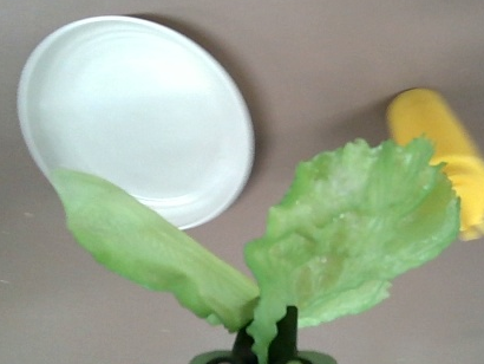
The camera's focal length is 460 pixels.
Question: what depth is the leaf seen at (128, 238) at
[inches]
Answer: Depth: 5.6 inches.

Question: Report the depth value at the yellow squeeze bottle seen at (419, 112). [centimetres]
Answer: 32.8 centimetres or so.

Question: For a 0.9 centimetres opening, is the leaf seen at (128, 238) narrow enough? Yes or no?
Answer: no

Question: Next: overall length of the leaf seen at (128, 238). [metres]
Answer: I make the leaf seen at (128, 238) about 0.075 metres.

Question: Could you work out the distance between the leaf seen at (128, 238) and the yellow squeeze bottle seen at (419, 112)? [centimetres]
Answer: Roughly 23.9 centimetres in a straight line.

